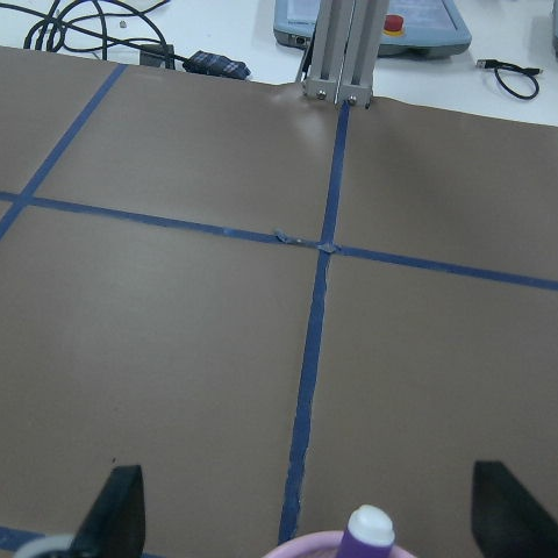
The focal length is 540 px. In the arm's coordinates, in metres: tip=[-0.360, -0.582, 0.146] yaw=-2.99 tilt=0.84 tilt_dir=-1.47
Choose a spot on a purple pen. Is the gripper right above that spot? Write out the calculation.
Purple pen: at (369, 534)
Spot straight below the gripper: below the picture
Offset right in the picture ≈ 0.023 m
Offset up in the picture ≈ -0.010 m, ignoring height (the point only appears above the landing spot because of the viewpoint)
Picture right, in the arm's axes = (cos(yaw), sin(yaw)) = (cos(-2.99), sin(-2.99)) = (-0.989, -0.151)
Picture up, in the arm's axes = (-sin(yaw), cos(yaw)) = (0.151, -0.989)
Move = offset right · picture right + offset up · picture up = 0.023 · (-0.989, -0.151) + (-0.010) · (0.151, -0.989) = (-0.024, 0.006) m
Target = tip + move = (-0.360, -0.582) + (-0.024, 0.006) = (-0.384, -0.576) m
Distance to move = √((-0.024)² + 0.006²) = 0.025 m
Lined up (within 0.02 m)? 0.025 ≥ 0.02, so no
